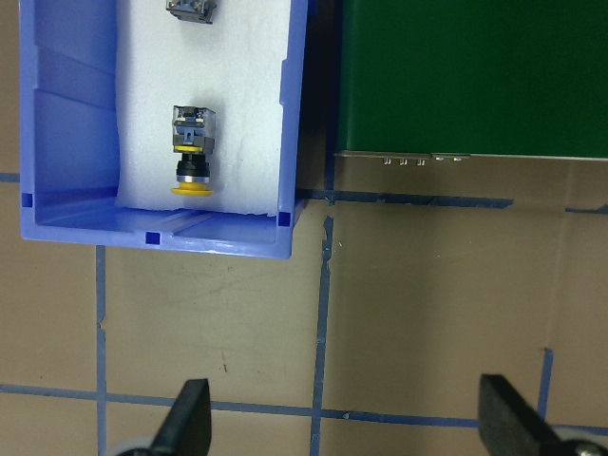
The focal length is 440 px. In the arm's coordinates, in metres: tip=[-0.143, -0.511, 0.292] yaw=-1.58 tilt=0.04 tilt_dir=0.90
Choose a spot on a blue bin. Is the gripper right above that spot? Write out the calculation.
Blue bin: pixel (70, 156)
Going straight down, the gripper lands at: (330, 259)
Gap right in the image ≈ -0.210 m
Gap up in the image ≈ 0.104 m
Image right, in the arm's axes = (cos(yaw), sin(yaw)) = (cos(-1.58), sin(-1.58)) = (-0.009, -1.000)
Image up, in the arm's axes = (-sin(yaw), cos(yaw)) = (1.000, -0.009)
Move = gap right × image right + gap up × image up = -0.210 × (-0.009, -1.000) + 0.104 × (1.000, -0.009) = (0.106, 0.209) m
New position = tip + move = (-0.143, -0.511) + (0.106, 0.209) = (-0.037, -0.302) m
Distance to move = √(0.106² + 0.209²) = 0.234 m
Lined up (within 0.02 m)? 0.234 ≥ 0.02, so no
